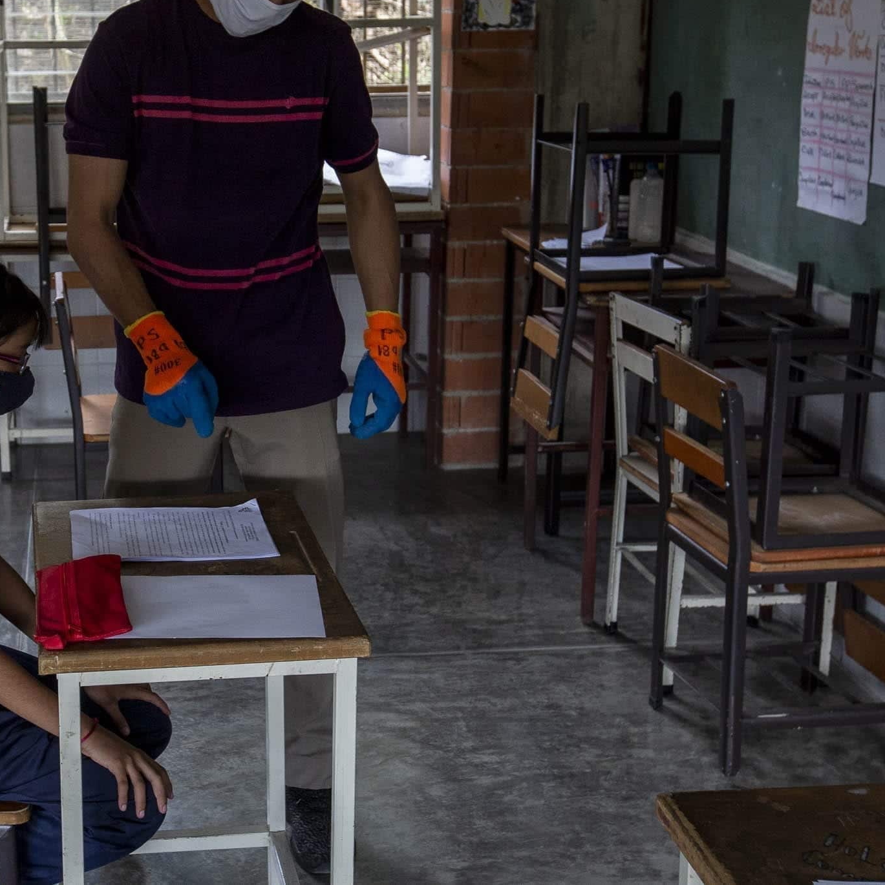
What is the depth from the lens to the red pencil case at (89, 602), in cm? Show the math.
Edge pixels: (36, 626), (131, 626)
Actual size across the line of sight ≈ 10.8 cm
Apparent size = 131 - 36 = 95 px
Focal length ≈ 1480 px
Depth = focal length · actual size / apparent size = 1480 · 10.8 / 95 = 168.3 cm
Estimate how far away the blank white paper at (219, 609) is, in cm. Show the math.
Edge pixels: (125, 606), (321, 606)
Actual size across the line of sight ≈ 22.4 cm
Apparent size = 321 - 125 = 196 px
Depth = focal length · actual size / apparent size = 1480 · 22.4 / 196 = 169.1 cm
